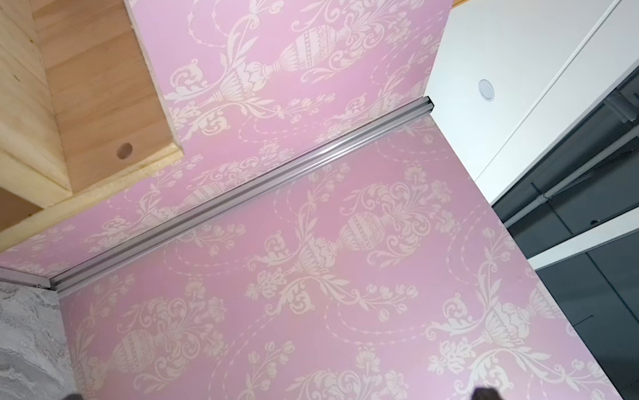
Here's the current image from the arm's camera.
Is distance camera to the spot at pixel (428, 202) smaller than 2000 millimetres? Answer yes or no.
Yes
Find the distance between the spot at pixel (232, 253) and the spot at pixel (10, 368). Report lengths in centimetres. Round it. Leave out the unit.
44
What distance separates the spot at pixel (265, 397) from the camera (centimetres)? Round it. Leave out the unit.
78
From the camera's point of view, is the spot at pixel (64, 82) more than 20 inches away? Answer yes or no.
No
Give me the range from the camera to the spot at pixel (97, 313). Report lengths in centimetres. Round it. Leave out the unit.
84
